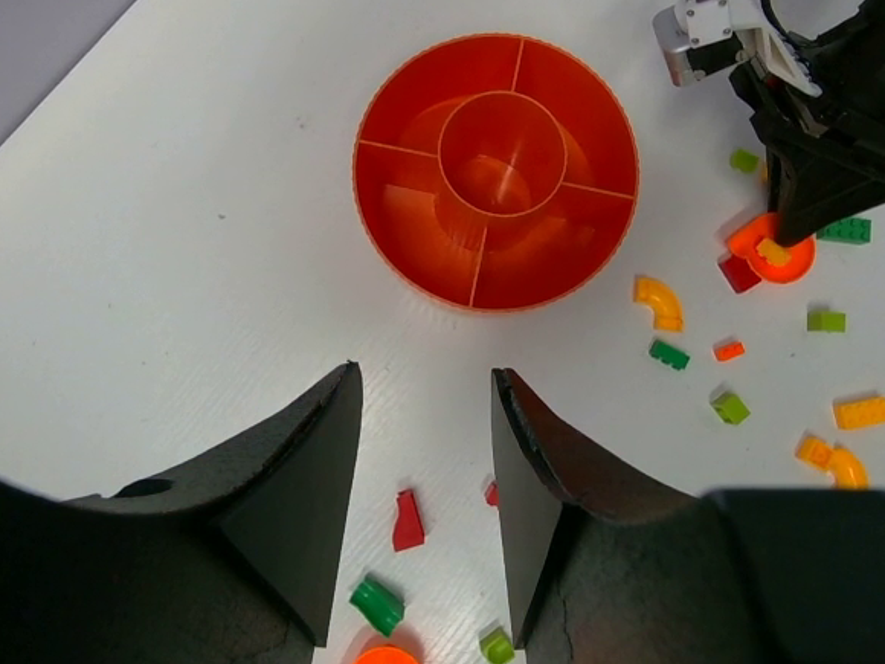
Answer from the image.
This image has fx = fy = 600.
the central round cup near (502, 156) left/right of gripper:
Right.
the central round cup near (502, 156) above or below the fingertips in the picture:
Above.
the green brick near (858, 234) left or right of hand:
Right.
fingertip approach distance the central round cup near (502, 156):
8.7 inches.
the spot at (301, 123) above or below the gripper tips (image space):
Above.
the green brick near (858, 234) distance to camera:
15.7 inches.
